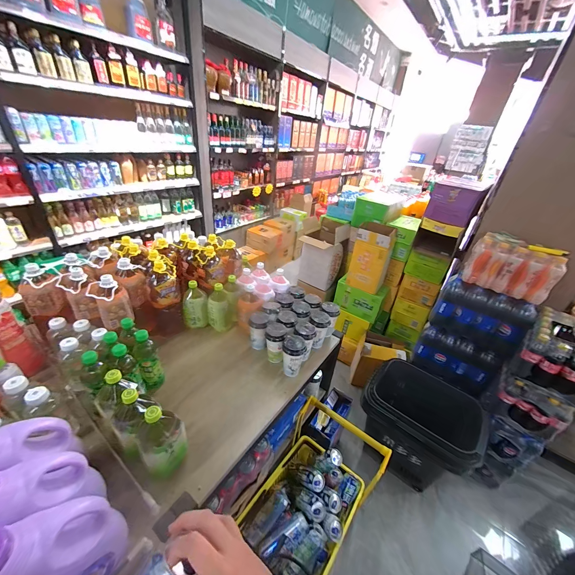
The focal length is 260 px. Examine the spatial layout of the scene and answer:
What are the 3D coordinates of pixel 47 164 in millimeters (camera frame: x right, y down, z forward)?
(-1530, -786, 1637)

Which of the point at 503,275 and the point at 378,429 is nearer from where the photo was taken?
the point at 503,275

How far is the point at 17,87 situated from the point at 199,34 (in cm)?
122.2

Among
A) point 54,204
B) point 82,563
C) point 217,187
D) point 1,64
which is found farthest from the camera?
point 217,187

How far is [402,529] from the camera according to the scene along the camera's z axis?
1245mm

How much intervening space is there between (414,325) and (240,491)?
5.523ft

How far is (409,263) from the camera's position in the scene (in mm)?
1811

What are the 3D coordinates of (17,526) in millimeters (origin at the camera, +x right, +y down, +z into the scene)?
(-378, 335, 359)

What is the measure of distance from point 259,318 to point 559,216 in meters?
1.521

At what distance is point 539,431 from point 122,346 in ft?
5.571

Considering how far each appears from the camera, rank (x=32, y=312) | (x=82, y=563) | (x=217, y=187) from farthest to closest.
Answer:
(x=217, y=187) > (x=32, y=312) > (x=82, y=563)

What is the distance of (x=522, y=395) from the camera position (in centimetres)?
117.5

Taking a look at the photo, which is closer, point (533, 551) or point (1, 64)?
point (533, 551)

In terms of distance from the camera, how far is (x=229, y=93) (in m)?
2.306

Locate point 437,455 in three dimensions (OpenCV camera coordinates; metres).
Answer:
(0.704, 0.793, 1.207)

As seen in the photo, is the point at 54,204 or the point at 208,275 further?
the point at 54,204

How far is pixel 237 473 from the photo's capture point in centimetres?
71.7

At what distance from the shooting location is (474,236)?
1.496m

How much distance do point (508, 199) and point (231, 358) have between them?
1.649 meters

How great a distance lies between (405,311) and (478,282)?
66.8cm

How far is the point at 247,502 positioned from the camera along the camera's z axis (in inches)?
32.78

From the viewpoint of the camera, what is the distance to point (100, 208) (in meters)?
1.932

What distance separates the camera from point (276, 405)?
2.628 ft
